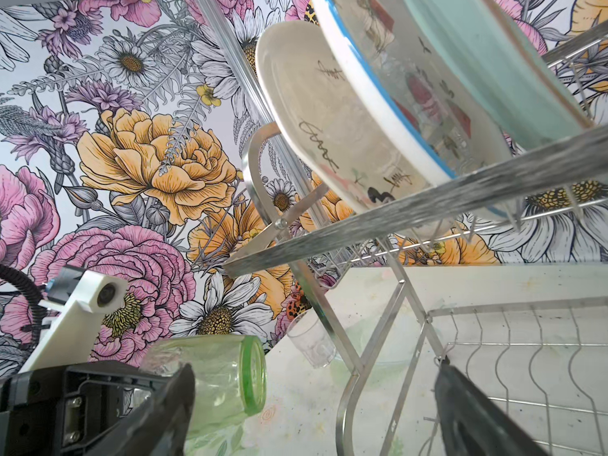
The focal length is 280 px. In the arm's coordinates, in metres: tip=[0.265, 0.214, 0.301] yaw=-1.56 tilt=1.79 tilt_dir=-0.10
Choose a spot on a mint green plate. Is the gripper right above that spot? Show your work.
Mint green plate: pixel (483, 49)
Spot straight below the gripper: below the picture
Offset right in the picture: about 0.105 m
Offset up in the picture: about 0.029 m
Picture right, in the arm's axes = (cos(yaw), sin(yaw)) = (cos(-1.56), sin(-1.56)) = (0.011, -1.000)
Picture up, in the arm's axes = (-sin(yaw), cos(yaw)) = (1.000, 0.011)
Move = offset right * picture right + offset up * picture up = 0.105 * (0.011, -1.000) + 0.029 * (1.000, 0.011) = (0.030, -0.105) m
Goal = tip + move = (0.265, 0.214) + (0.030, -0.105) = (0.295, 0.109) m
Length of the move = sqrt(0.030^2 + (-0.105)^2) = 0.109 m
Lined up (within 0.02 m)? 0.109 >= 0.02, so no
